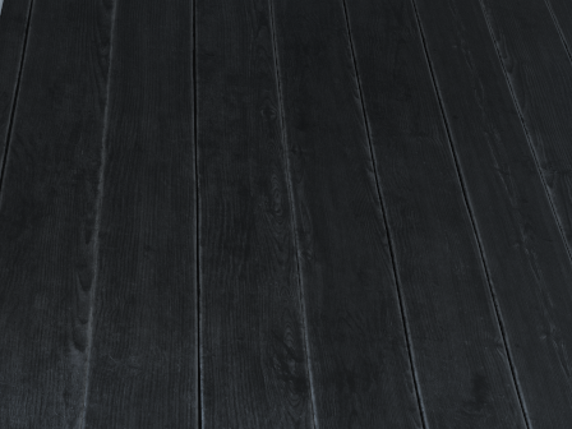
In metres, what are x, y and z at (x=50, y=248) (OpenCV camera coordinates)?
(-0.38, 0.06, 1.81)

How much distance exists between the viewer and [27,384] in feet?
5.32

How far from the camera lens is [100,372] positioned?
1.67m

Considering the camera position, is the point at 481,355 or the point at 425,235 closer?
the point at 481,355

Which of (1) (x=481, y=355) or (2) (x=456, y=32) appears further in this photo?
(2) (x=456, y=32)

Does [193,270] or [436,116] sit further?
[436,116]

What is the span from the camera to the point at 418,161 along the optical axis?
87.1 inches

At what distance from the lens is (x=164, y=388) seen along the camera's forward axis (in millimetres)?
1686

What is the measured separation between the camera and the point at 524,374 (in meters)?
1.90

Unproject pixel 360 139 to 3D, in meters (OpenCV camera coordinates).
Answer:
(0.14, -0.15, 2.22)

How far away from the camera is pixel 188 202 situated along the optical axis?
6.46 feet

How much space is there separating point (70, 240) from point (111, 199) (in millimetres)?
125

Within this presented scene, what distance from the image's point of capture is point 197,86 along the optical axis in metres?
2.20

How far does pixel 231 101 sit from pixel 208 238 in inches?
14.9

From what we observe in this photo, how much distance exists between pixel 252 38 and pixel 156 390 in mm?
933

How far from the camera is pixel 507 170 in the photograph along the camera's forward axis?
2263mm

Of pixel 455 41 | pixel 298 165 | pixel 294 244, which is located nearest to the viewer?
pixel 294 244

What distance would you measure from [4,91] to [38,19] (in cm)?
24

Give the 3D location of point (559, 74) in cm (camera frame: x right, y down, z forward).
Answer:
(60, -31, 255)

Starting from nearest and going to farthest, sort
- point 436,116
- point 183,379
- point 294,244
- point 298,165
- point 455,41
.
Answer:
1. point 183,379
2. point 294,244
3. point 298,165
4. point 436,116
5. point 455,41

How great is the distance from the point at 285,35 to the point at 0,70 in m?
0.64

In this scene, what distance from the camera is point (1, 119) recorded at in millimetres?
1989

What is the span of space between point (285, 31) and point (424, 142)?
40 cm
